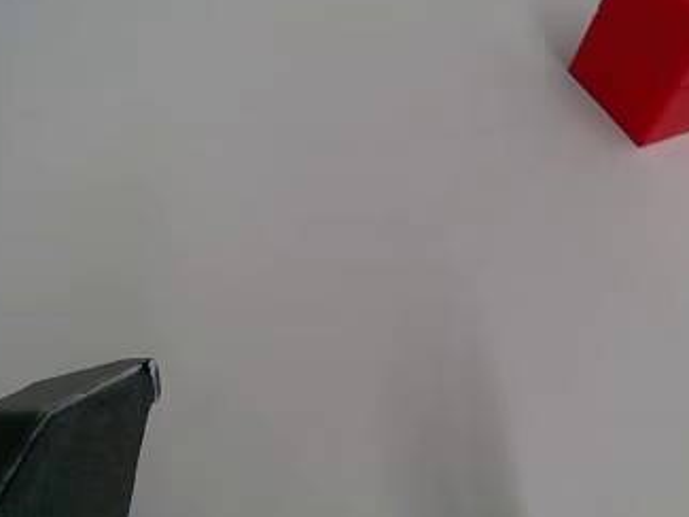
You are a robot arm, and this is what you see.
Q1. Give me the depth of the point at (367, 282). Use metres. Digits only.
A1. 0.167

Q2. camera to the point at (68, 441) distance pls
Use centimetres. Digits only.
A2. 7.5

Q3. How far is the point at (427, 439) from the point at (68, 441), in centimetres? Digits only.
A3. 8.3

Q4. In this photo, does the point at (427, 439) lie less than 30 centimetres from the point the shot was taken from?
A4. Yep

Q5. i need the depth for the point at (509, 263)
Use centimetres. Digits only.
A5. 17.6

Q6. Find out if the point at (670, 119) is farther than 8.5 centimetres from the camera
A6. Yep

